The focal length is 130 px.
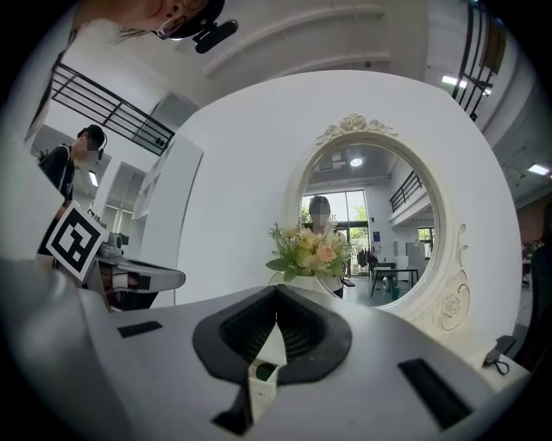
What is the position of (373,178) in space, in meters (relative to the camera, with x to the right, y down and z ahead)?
(0.327, -0.139, 0.365)

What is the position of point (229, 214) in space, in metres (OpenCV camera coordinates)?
(-0.220, -0.026, 0.606)

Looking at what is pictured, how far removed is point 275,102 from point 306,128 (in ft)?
1.45

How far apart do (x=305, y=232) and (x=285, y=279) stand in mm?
97

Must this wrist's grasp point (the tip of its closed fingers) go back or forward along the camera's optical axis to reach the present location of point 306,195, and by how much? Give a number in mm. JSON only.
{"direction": "forward", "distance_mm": 335}

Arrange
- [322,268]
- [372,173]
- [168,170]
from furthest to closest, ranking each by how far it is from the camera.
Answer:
[168,170]
[372,173]
[322,268]

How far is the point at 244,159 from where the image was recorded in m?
0.67

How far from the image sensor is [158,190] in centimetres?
66.8

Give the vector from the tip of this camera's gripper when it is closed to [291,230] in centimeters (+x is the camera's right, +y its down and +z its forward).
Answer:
(4.2, -3.1, 17.5)

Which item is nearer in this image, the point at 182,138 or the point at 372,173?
the point at 372,173

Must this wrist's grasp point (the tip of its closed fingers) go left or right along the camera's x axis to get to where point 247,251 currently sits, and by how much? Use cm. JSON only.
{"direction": "left", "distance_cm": 10.7}

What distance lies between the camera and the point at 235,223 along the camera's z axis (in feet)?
1.88

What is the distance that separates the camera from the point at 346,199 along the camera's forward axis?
1.270 ft

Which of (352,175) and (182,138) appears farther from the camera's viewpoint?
(182,138)

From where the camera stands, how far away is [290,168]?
1.687ft

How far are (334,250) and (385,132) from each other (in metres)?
0.46

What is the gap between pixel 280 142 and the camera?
57.9 centimetres

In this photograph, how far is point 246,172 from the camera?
2.065 feet

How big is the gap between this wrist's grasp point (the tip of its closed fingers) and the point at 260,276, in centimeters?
38.4

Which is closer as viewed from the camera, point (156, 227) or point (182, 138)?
point (156, 227)

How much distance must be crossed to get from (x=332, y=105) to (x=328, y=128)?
0.27m

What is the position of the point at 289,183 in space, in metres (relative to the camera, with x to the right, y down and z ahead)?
(0.047, -0.130, 0.441)

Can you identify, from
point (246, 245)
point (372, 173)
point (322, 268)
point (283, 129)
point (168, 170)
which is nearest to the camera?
point (322, 268)

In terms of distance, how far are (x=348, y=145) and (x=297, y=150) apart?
0.21 metres

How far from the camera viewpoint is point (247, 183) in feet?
1.99

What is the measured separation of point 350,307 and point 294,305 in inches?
1.44

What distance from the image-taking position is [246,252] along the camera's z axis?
1.672 ft
